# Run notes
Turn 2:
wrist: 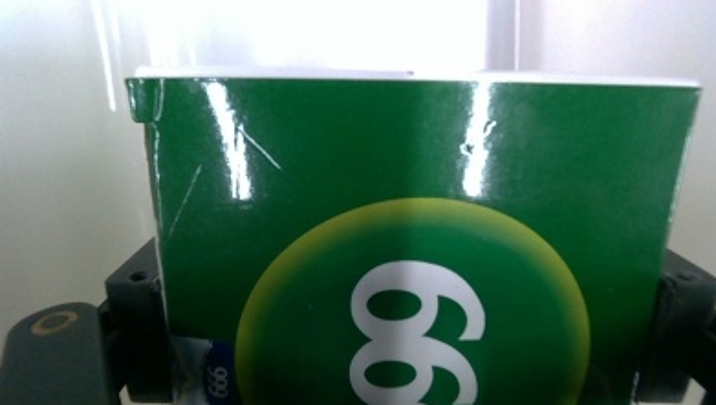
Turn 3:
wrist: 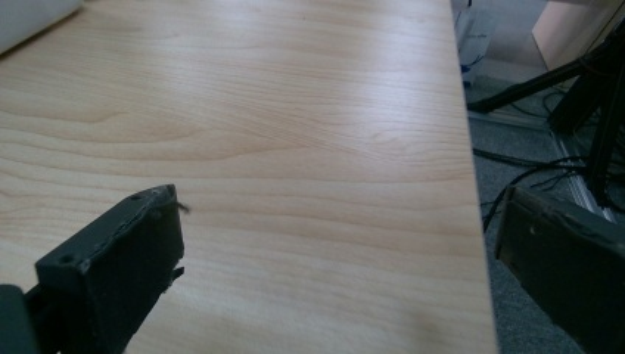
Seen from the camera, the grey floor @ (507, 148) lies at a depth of 102 centimetres.
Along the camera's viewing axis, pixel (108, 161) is 16 centimetres out.
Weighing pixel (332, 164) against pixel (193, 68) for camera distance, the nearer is pixel (332, 164).
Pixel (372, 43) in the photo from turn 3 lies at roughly 25 centimetres from the camera.
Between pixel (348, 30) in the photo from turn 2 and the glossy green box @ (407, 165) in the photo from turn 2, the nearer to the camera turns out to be the glossy green box @ (407, 165) in the photo from turn 2.
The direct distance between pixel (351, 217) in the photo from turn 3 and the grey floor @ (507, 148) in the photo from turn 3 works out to 108 centimetres.
